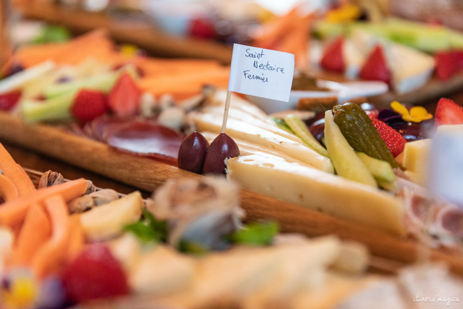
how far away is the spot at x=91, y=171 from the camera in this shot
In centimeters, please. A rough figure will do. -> 51 cm
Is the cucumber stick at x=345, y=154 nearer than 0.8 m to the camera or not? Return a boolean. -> True
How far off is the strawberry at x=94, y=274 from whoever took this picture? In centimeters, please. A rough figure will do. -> 31 cm
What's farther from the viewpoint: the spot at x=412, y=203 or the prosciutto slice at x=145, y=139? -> The prosciutto slice at x=145, y=139
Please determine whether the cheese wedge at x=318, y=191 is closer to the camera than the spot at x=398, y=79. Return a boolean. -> True
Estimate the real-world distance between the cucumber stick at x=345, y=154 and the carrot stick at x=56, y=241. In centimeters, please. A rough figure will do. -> 18 cm
